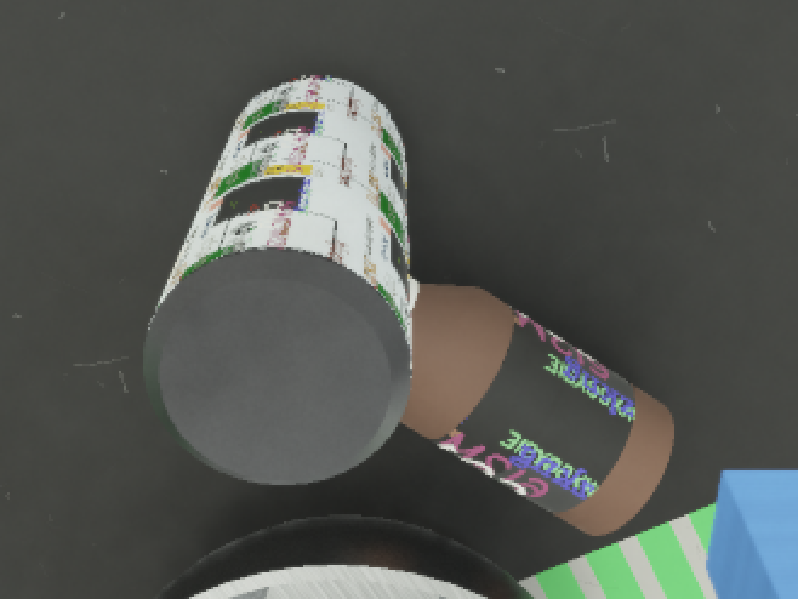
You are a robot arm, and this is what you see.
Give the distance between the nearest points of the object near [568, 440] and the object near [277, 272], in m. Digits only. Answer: 0.005
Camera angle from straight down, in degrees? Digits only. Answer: 26
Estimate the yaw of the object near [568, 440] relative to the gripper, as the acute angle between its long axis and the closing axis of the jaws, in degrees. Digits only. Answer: 35
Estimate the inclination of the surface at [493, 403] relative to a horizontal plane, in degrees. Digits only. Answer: 13
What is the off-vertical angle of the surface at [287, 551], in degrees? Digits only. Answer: 9
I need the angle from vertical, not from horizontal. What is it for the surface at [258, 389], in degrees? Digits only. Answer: 90
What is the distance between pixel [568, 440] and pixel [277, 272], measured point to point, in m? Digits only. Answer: 0.147
